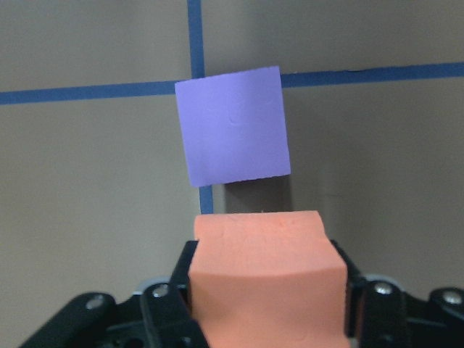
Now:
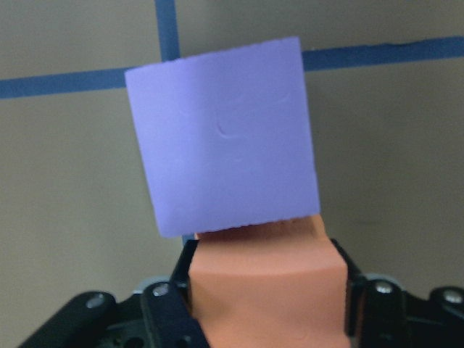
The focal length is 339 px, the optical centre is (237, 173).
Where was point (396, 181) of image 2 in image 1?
[353, 166]
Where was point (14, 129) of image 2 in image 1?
[85, 121]
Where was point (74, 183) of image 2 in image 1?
[124, 161]
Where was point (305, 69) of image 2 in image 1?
[290, 86]
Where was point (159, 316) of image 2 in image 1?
on the gripper
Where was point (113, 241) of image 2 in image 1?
[149, 204]
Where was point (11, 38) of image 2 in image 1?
[88, 58]
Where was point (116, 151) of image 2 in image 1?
[156, 138]
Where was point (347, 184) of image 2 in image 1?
[318, 167]
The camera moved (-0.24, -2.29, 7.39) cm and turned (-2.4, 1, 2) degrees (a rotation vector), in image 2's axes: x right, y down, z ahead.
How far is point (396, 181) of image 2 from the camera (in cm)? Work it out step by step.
Match in image 1: (353, 166)
Lens distortion: small
Corrected for the turn = (353, 166) rotated by (2.4, -1, -2) degrees = (346, 148)
Parallax in x = 346 - 396 = -50 px
Pixels from centre = 346 - 237 = 109 px
Depth = (focal length · move right - pixels from centre · move ahead) / parallax = (339 · (-0.24) - 109 · 7.39) / (-50) = (-81.36 - 805.51) / (-50) = -886.87 / (-50) = 17.7 cm
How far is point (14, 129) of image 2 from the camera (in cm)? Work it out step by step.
Match in image 1: (85, 121)
Lens distortion: small
Corrected for the turn = (85, 121) rotated by (2.4, -1, -2) degrees = (75, 111)
Parallax in x = 75 - 14 = 61 px
Pixels from centre = 75 - 237 = -162 px
Depth = (focal length · move right - pixels from centre · move ahead) / parallax = (339 · (-0.24) - (-162) · 7.39) / 61 = (-81.36 - (-1197.18)) / 61 = 1115.82 / 61 = 18.3 cm
